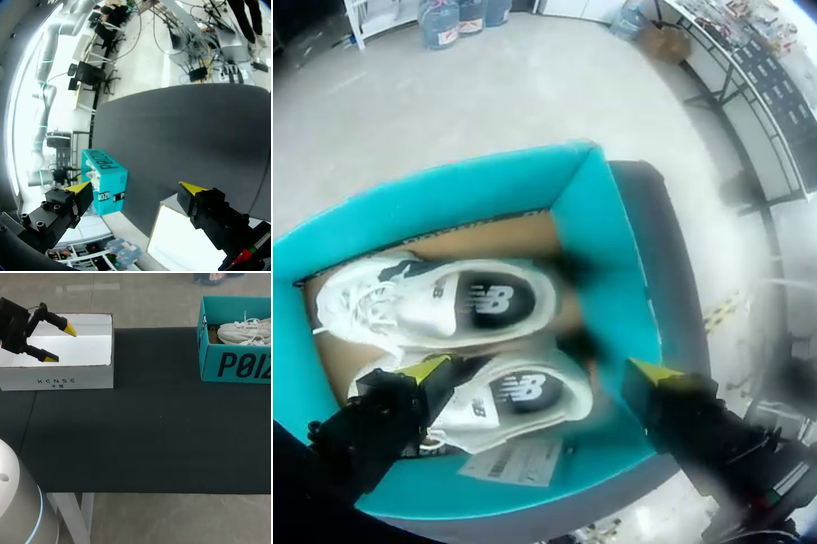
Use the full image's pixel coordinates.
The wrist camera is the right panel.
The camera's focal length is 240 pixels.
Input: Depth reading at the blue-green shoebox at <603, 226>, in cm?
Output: The distance between the lens and the blue-green shoebox at <603, 226> is 19.7 centimeters.
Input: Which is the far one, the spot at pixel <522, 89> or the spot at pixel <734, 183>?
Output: From the camera's viewpoint, the farther of the spot at pixel <522, 89> and the spot at pixel <734, 183> is the spot at pixel <734, 183>.
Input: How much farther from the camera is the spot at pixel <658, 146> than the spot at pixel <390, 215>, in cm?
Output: From the viewpoint, the spot at pixel <658, 146> is farther than the spot at pixel <390, 215> by approximately 118.5 centimeters.
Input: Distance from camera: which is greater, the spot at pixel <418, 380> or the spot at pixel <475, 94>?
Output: Comparing how far the spot at pixel <418, 380> and the spot at pixel <475, 94> are from the camera, the farther is the spot at pixel <475, 94>.
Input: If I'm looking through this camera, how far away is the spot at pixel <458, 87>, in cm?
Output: Relative to the camera, the spot at pixel <458, 87> sits at a depth of 106.8 centimeters.
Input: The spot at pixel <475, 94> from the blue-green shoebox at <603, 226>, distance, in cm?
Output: In the real scene, the spot at pixel <475, 94> and the blue-green shoebox at <603, 226> are separated by 142.7 centimeters, point to point.
